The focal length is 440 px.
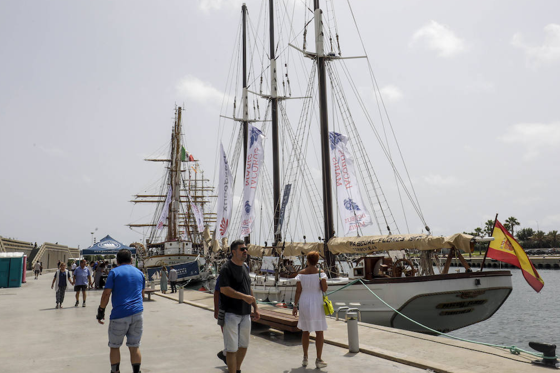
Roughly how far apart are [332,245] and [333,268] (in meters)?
1.34

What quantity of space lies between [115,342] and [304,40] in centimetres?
2190

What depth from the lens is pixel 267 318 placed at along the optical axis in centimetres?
1056

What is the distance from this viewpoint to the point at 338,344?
8.99m

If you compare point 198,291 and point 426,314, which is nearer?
point 426,314

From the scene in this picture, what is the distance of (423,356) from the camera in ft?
26.1

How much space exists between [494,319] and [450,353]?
71.4 ft

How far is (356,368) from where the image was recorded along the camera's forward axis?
7206 mm

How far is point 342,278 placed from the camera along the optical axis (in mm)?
17762

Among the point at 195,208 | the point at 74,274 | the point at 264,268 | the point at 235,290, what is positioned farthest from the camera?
the point at 195,208

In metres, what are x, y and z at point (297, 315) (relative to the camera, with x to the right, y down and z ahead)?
(0.43, 3.04, 10.52)

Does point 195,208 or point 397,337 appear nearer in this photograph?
point 397,337

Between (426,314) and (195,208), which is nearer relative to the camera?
(426,314)

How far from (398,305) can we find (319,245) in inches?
211

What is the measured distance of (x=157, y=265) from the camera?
4193cm

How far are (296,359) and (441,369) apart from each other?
2469 mm

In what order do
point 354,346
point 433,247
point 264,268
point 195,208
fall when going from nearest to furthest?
1. point 354,346
2. point 433,247
3. point 264,268
4. point 195,208

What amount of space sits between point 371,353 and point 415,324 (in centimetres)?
866

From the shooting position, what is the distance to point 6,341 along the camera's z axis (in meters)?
10.2

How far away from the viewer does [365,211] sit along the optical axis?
21213 millimetres

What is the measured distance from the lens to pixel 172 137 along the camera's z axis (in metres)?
55.7

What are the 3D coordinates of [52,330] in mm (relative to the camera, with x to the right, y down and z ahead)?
(-5972, 3781, 11821)

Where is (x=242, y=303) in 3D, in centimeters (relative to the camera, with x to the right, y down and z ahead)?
(-52, 162, 618)
